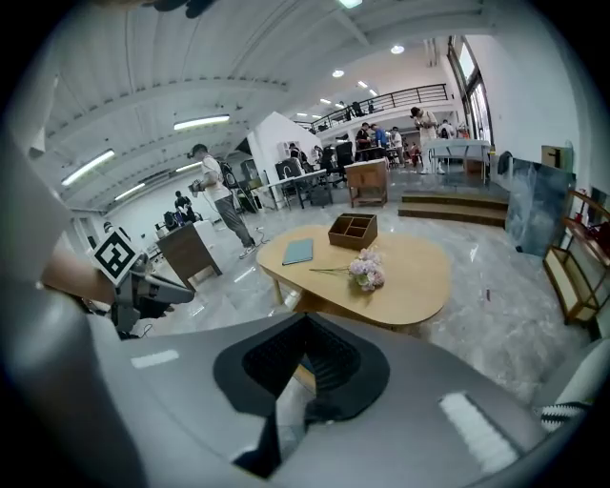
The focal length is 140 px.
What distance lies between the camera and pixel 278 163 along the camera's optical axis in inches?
151.16

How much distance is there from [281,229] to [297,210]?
1.080 meters

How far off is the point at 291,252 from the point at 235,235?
2.727 metres

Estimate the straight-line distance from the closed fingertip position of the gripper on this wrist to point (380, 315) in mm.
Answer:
339

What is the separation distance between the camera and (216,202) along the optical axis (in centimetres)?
162.4

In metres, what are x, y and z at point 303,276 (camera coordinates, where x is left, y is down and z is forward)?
(0.017, 0.142, 0.570)

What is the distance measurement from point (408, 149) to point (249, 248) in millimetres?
5918

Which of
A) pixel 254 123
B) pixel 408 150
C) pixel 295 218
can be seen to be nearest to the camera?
pixel 295 218

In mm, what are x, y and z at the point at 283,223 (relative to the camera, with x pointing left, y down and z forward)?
(484, -364, 2828)

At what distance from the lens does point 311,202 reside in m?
3.527

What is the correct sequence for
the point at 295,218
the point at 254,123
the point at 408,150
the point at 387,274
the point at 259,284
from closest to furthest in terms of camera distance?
the point at 387,274
the point at 259,284
the point at 295,218
the point at 254,123
the point at 408,150

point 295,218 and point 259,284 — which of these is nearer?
point 259,284

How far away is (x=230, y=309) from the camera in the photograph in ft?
3.597

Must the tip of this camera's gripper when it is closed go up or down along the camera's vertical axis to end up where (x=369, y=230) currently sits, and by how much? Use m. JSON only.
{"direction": "up", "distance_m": 0.103}

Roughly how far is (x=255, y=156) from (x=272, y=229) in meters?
3.008

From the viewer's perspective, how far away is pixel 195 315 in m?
1.086

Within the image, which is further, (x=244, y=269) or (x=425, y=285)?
(x=244, y=269)

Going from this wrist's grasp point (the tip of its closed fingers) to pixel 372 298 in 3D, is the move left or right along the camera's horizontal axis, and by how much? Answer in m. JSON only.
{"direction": "right", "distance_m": 0.199}

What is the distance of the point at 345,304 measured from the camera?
15.92 inches

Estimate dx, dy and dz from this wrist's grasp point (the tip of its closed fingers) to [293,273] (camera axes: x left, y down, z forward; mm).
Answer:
(56, 83, 503)

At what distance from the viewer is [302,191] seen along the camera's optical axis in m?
3.662

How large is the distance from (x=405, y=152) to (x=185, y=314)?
266.57 inches

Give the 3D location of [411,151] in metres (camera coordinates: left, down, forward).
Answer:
(-3.516, -3.085, 3.772)

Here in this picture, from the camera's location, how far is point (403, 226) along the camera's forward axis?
1.521 meters

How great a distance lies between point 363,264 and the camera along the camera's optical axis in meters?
0.385

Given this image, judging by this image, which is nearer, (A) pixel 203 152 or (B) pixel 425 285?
(B) pixel 425 285

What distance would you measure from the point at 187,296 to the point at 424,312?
0.533 metres
